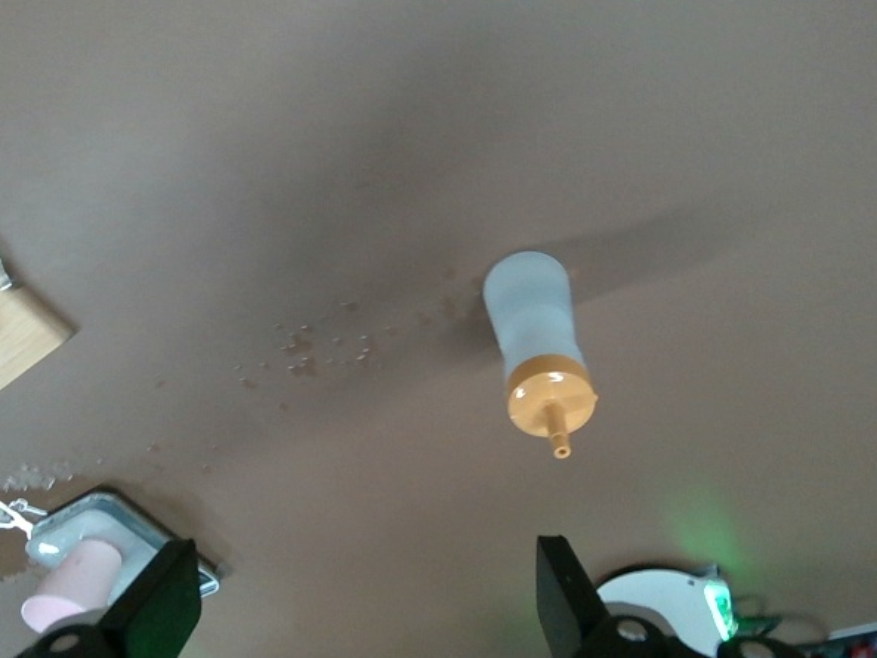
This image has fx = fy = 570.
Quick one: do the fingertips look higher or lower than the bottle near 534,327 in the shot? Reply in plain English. The fingertips are lower in the shot.
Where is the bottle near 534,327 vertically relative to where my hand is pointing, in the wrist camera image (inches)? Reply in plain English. Looks like 1.5 in up.
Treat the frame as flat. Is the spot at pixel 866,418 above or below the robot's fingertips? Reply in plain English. The spot at pixel 866,418 appears above the robot's fingertips in the frame.
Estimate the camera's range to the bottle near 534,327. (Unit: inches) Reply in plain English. About 15.4 in.
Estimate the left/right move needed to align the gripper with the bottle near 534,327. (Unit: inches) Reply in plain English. Estimate: 3.9 in right.
